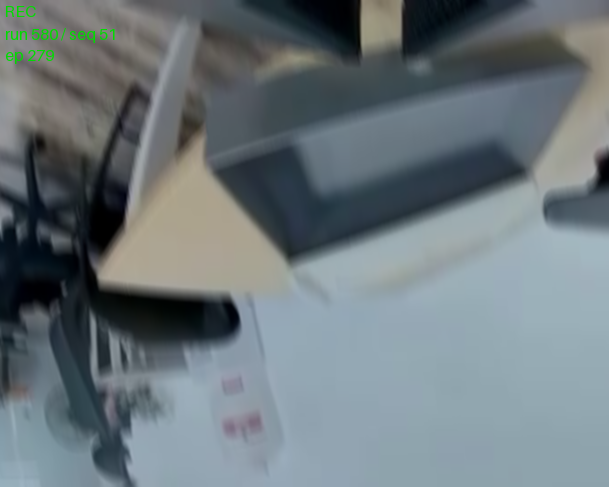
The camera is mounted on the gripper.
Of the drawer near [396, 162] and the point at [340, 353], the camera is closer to the drawer near [396, 162].
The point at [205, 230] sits 282 millimetres from the camera.
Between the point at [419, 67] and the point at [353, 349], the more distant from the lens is the point at [353, 349].
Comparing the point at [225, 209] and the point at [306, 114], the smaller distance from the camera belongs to the point at [306, 114].
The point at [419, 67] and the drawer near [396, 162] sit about 112 millimetres from each other.
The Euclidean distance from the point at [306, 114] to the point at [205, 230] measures 196 millimetres.
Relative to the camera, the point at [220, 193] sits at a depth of 232 millimetres.
